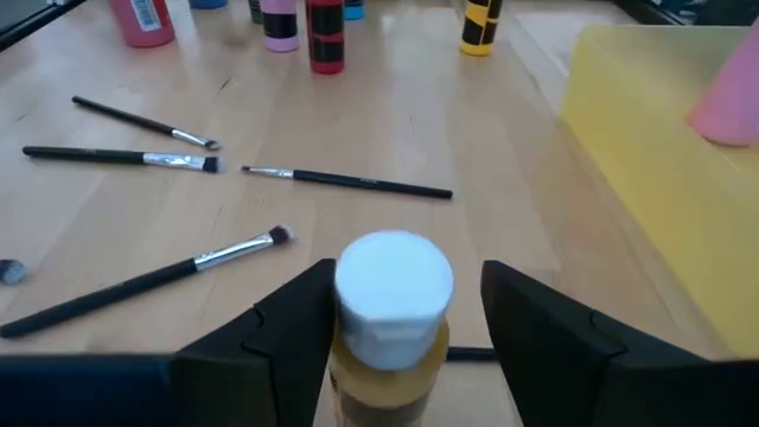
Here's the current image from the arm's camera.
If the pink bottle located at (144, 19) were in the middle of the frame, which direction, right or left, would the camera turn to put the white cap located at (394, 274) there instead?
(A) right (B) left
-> A
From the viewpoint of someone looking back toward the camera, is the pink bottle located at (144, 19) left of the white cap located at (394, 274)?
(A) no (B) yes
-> A
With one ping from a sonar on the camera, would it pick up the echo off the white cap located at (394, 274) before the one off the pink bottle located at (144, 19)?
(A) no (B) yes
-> B
